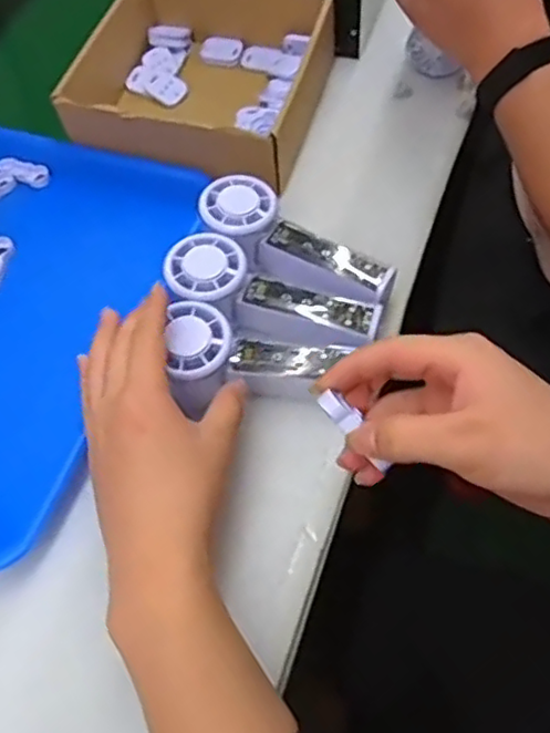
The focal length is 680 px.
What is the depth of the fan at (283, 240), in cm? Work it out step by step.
Opposite edges: (206, 187), (383, 306)
Actual span ≈ 15.9 cm
Apparent span = √((383 - 206)² + (306 - 187)²) = 213 px
Depth = focal length × actual span / apparent span = 680 × 15.9 / 213 = 50.8 cm
